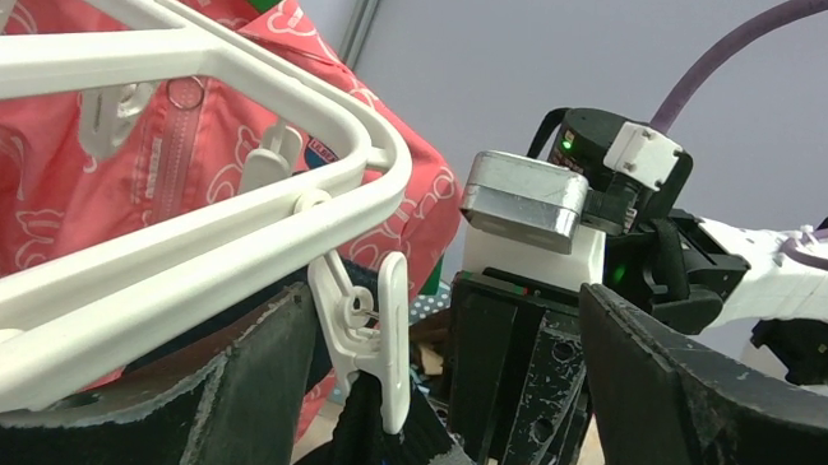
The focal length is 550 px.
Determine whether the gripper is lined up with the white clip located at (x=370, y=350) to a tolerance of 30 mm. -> Nope.
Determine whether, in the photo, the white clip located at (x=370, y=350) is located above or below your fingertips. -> Below.
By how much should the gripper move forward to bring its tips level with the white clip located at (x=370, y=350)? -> 6 mm.
